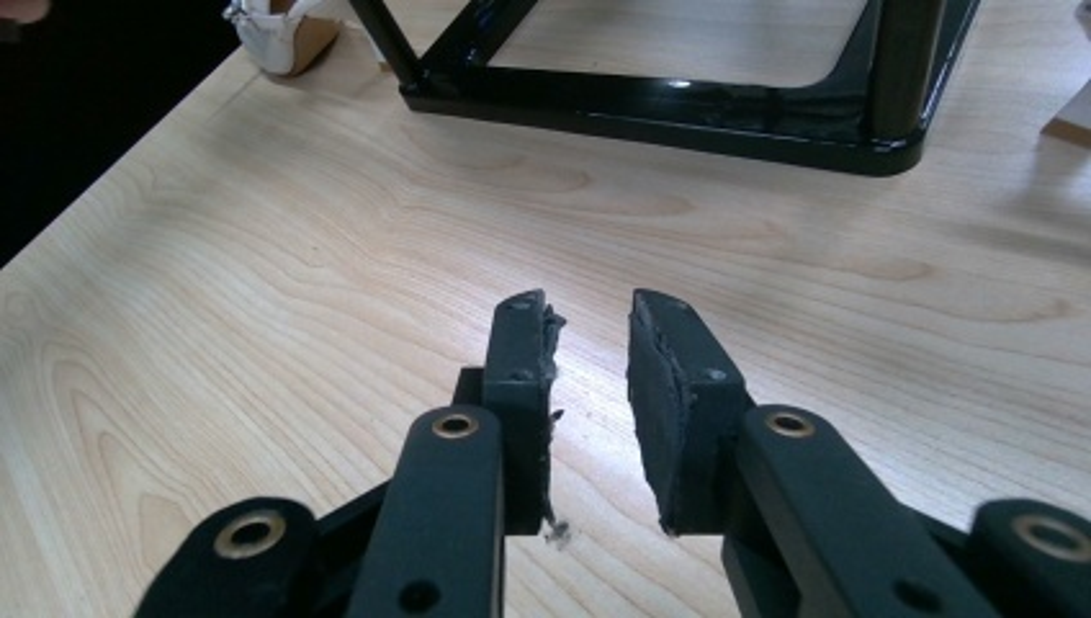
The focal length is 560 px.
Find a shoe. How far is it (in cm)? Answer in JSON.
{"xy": [286, 29], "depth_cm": 37.2}
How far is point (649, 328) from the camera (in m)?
0.095
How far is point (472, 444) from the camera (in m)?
0.068
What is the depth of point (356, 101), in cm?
36.5
